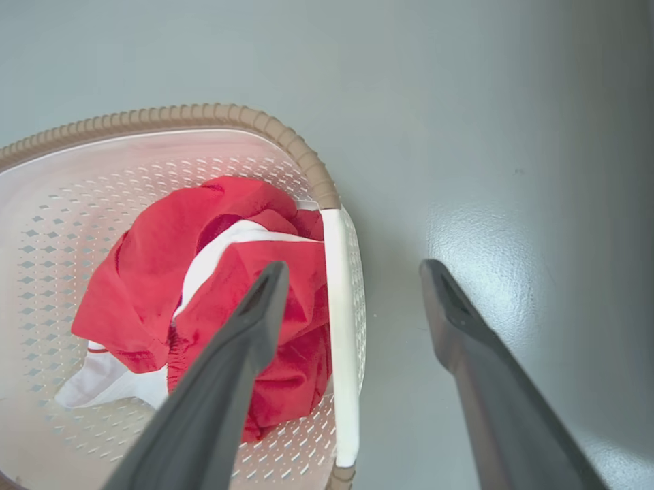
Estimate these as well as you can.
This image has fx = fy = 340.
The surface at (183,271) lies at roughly 21cm from the camera.
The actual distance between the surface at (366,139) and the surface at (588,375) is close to 26cm.
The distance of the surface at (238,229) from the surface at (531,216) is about 22cm.
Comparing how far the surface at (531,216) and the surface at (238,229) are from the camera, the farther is the surface at (531,216).
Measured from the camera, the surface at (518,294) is 26cm away.
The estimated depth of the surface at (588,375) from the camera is 24cm.
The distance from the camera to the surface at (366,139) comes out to 29cm.
